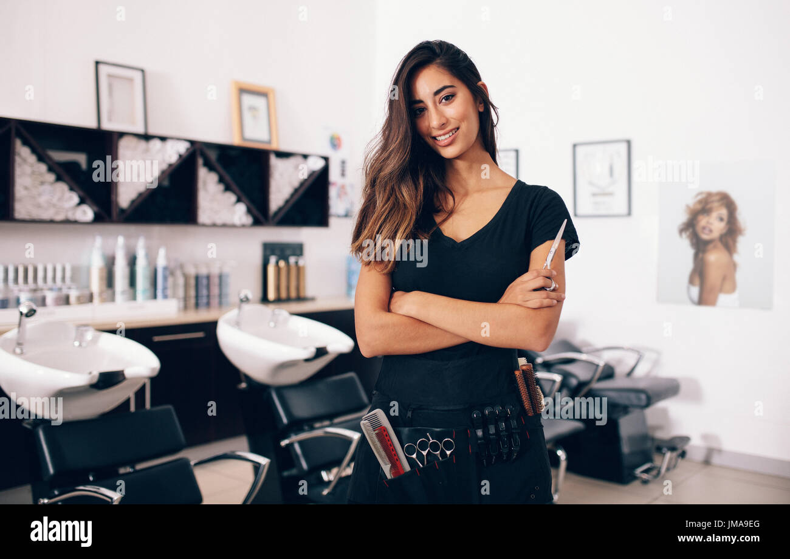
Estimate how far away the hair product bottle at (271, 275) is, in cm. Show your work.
Edges: (271, 255), (272, 301)
Real size ≈ 28.5 cm
Size in the image = sqrt((272 - 271)^2 + (301 - 255)^2) = 46 px
Focal length ≈ 640 px
Depth = focal length * real size / size in the image = 640 * 28.5 / 46 = 396.5 cm
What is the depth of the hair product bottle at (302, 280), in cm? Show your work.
Edges: (301, 256), (302, 299)
Real size ≈ 27.2 cm
Size in the image = sqrt((302 - 301)^2 + (299 - 256)^2) = 43 px
Depth = focal length * real size / size in the image = 640 * 27.2 / 43 = 404.8 cm
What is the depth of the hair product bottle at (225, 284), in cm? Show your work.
Edges: (225, 263), (225, 307)
Real size ≈ 25.0 cm
Size in the image = 307 - 263 = 44 px
Depth = focal length * real size / size in the image = 640 * 25.0 / 44 = 363.6 cm
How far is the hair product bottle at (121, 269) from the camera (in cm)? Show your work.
Edges: (119, 235), (123, 302)
Real size ≈ 32.9 cm
Size in the image = sqrt((123 - 119)^2 + (302 - 235)^2) = 67 px
Depth = focal length * real size / size in the image = 640 * 32.9 / 67 = 314.3 cm
